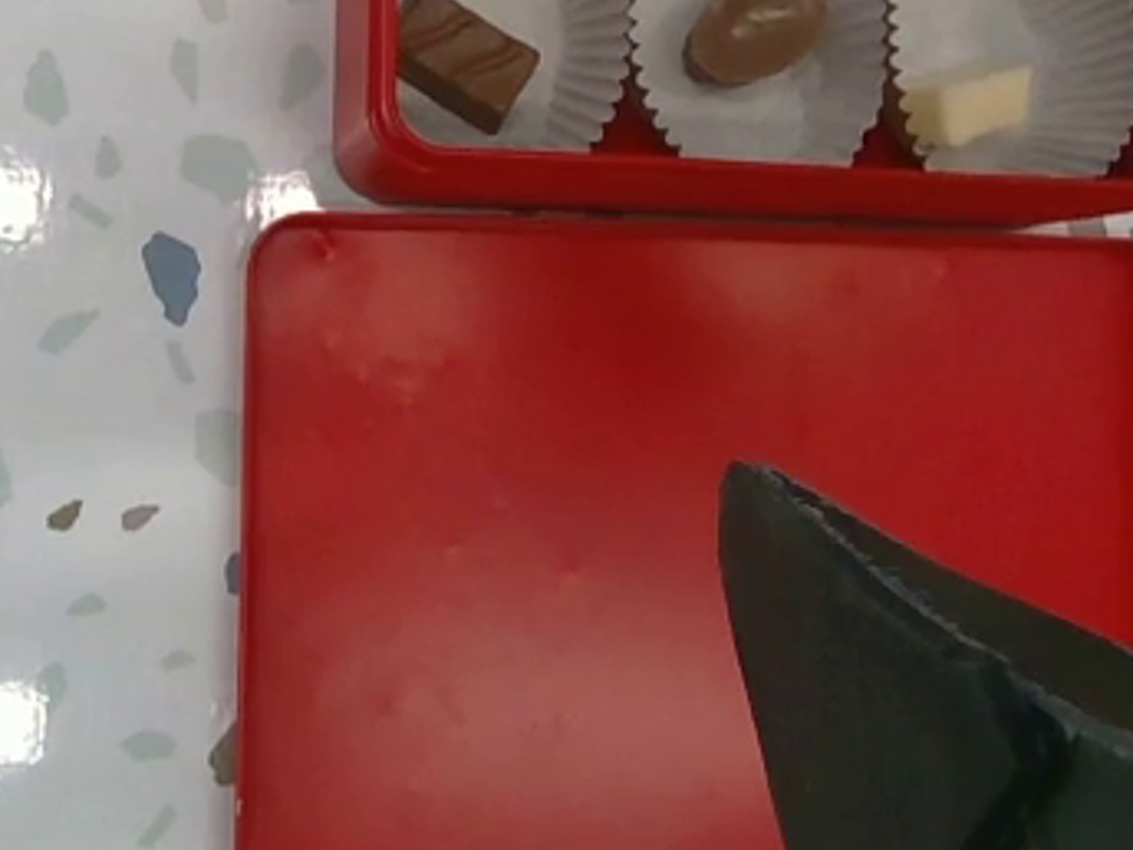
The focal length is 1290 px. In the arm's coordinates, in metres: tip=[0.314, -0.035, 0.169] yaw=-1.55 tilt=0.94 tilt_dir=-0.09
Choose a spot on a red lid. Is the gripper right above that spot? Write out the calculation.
Red lid: at (512, 841)
Where the gripper would land: (260, 439)
Error right in the image ≈ 0.062 m
Error up in the image ≈ -0.096 m
Image right, in the arm's axes = (cos(yaw), sin(yaw)) = (cos(-1.55), sin(-1.55)) = (0.021, -1.000)
Image up, in the arm's axes = (-sin(yaw), cos(yaw)) = (1.000, 0.021)
Move = error right × image right + error up × image up = 0.062 × (0.021, -1.000) + (-0.096) × (1.000, 0.021) = (-0.095, -0.064) m
New position = tip + move = (0.314, -0.035) + (-0.095, -0.064) = (0.219, -0.099) m
Length of the move = √((-0.095)² + (-0.064)²) = 0.115 m
Lined up (within 0.02 m)? 0.115 ≥ 0.02, so no
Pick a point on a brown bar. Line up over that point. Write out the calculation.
Brown bar: at (462, 57)
Where the gripper would land: (260, 439)
Error right in the image ≈ 0.044 m
Error up in the image ≈ 0.088 m
Image right, in the arm's axes = (cos(yaw), sin(yaw)) = (cos(-1.55), sin(-1.55)) = (0.021, -1.000)
Image up, in the arm's axes = (-sin(yaw), cos(yaw)) = (1.000, 0.021)
Move = error right × image right + error up × image up = 0.044 × (0.021, -1.000) + 0.088 × (1.000, 0.021) = (0.089, -0.042) m
New position = tip + move = (0.314, -0.035) + (0.089, -0.042) = (0.403, -0.077) m
Length of the move = √(0.089² + (-0.042)²) = 0.098 m
Already lined up (within 0.02 m)? 0.098 ≥ 0.02, so no
